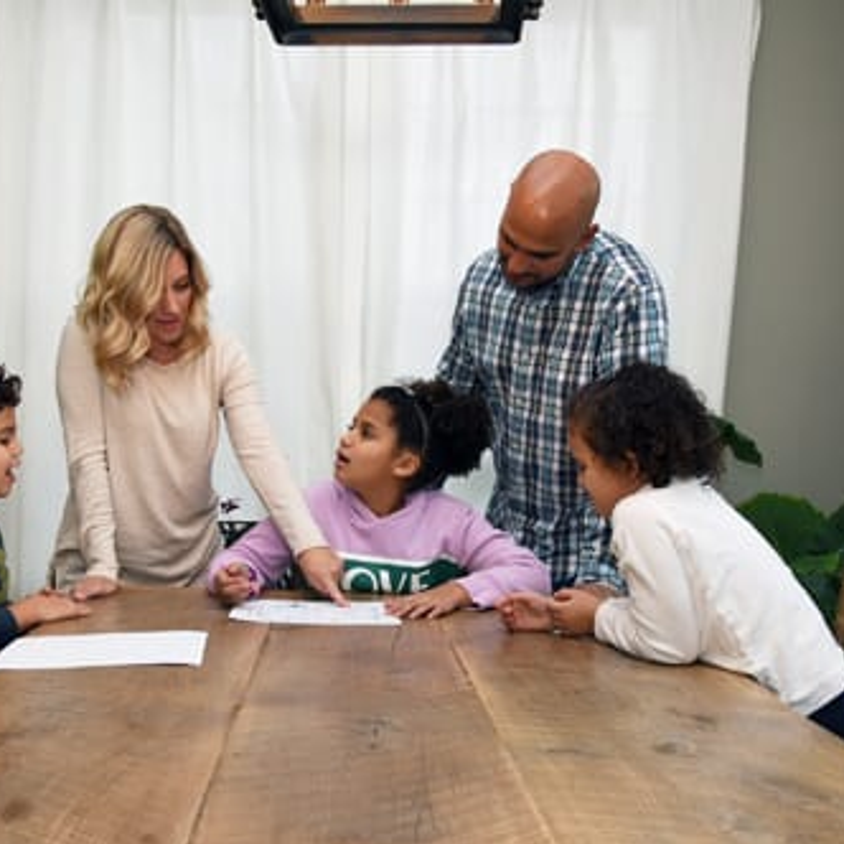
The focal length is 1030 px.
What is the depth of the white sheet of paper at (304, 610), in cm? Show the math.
Opposite edges: (228, 614), (398, 618)
Physical size ~ 25.9 cm
Apparent size = sqrt((398 - 228)**2 + (618 - 614)**2) = 170 px
Depth = focal length * physical size / apparent size = 1030 * 25.9 / 170 = 156.9 cm
